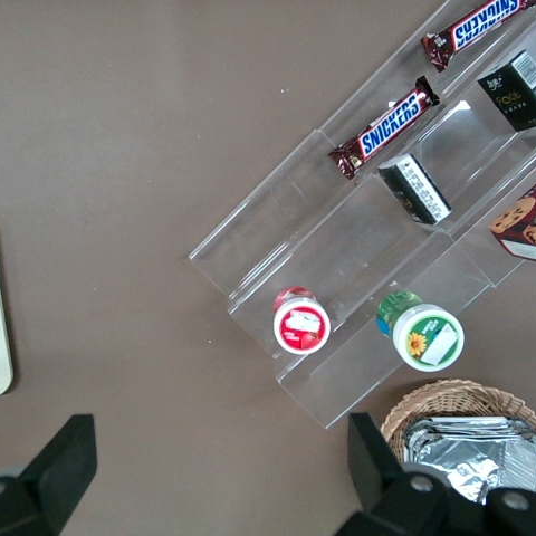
Question: Seen from my wrist camera, is the black box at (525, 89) above or below my line, and how far? Use centimeters.
Answer: A correction of 19.0 cm up.

Question: distance from camera to the black box? Use centimeters.
Answer: It's 40.6 cm away.

Question: The black box, left of the hand or right of it?
Answer: Right for the black box.

